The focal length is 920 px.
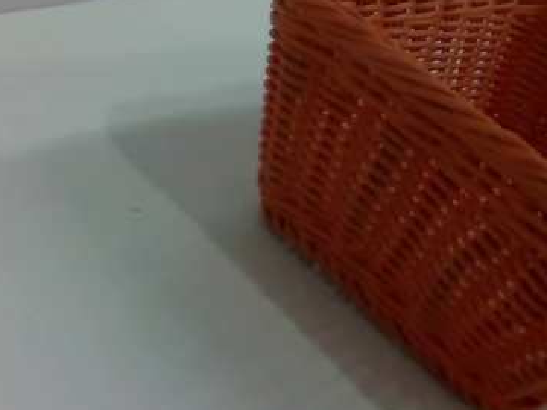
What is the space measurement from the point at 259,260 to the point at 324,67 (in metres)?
0.079

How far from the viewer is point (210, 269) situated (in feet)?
1.098

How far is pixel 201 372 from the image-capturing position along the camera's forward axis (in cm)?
29.0

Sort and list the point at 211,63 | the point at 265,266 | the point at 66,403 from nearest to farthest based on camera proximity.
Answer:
1. the point at 66,403
2. the point at 265,266
3. the point at 211,63

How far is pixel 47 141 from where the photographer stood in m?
0.356

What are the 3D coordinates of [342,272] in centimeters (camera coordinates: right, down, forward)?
(2.6, 2.5, 34.8)

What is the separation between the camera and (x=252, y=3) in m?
0.565

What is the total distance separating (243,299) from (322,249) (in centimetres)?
4.1

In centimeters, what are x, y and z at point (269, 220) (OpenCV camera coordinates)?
(-0.2, 0.6, 37.0)

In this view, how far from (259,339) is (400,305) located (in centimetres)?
5.4

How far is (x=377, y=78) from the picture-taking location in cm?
30.1

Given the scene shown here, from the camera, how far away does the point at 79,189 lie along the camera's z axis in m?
0.340

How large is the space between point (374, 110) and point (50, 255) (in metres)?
0.118

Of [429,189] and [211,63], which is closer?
[429,189]

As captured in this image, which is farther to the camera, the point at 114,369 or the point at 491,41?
the point at 491,41

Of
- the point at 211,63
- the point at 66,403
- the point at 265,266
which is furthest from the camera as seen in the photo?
the point at 211,63

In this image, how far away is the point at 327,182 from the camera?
1.105ft

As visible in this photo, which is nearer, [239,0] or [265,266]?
[265,266]

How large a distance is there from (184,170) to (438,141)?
0.124 m

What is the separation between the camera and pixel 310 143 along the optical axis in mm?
335

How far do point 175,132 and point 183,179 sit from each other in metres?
0.036

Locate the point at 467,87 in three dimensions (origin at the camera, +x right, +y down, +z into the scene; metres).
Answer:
(0.103, -0.063, 0.499)

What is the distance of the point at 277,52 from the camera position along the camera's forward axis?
343 millimetres
